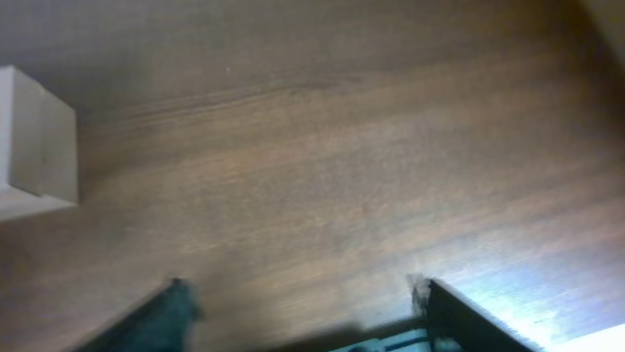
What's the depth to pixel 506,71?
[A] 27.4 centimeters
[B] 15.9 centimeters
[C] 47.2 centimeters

[C] 47.2 centimeters

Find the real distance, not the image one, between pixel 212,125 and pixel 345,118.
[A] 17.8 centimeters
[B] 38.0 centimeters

[A] 17.8 centimeters

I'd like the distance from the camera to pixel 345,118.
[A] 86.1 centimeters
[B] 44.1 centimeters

[B] 44.1 centimeters

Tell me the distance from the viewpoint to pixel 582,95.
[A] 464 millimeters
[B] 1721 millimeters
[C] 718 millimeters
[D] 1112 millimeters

[A] 464 millimeters

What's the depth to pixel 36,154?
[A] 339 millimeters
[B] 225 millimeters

[A] 339 millimeters

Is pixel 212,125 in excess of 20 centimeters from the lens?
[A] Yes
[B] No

[A] Yes

